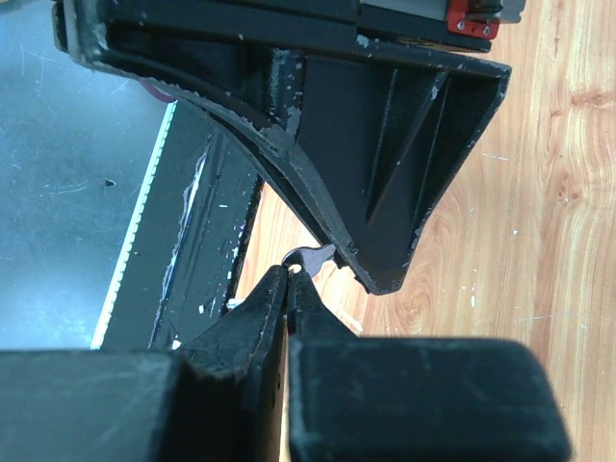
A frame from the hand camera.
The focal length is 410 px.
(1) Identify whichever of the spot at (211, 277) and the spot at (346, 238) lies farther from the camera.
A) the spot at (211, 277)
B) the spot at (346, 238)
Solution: A
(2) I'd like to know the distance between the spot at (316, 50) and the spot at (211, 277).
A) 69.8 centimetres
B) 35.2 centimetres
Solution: B
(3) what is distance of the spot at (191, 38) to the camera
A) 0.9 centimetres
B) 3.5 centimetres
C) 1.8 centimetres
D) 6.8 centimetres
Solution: D
